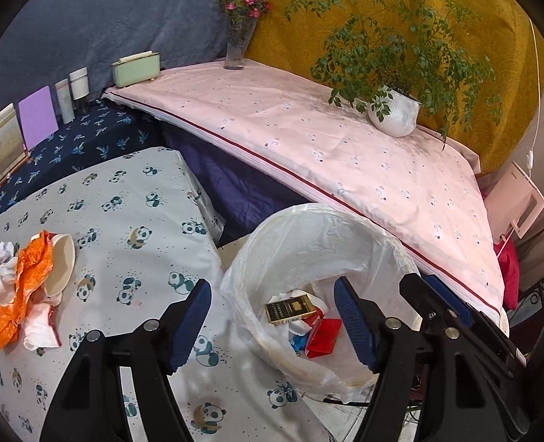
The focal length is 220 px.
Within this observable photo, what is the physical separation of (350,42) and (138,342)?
27.77 inches

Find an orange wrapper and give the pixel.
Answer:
(28, 275)

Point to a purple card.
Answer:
[36, 117]

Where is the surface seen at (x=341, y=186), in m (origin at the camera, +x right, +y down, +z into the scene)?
(0.106, -0.053, 0.320)

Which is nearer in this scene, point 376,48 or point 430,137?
point 376,48

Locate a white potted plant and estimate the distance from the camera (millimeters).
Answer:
(395, 115), 487 millimeters

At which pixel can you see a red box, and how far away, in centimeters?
(324, 336), 38.2 centimeters

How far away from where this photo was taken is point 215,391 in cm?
15.2

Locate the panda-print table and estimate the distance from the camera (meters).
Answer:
(135, 240), 0.245 meters

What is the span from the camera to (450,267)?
0.835 ft

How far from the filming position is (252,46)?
2.819ft

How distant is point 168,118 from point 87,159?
316mm

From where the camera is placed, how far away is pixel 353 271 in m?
0.357

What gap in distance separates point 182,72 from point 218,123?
60.7cm

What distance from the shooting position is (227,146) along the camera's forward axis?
15.00 inches

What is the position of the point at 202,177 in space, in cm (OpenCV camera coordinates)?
(-24.4, -15.2, 73.2)

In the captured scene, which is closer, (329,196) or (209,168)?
(329,196)

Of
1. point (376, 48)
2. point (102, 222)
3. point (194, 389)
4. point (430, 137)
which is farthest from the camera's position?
point (430, 137)

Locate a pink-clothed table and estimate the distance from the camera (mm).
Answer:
(341, 151), 412 mm

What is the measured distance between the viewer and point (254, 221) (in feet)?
2.398

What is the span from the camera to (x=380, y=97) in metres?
0.482

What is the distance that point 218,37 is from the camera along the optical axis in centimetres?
80.5
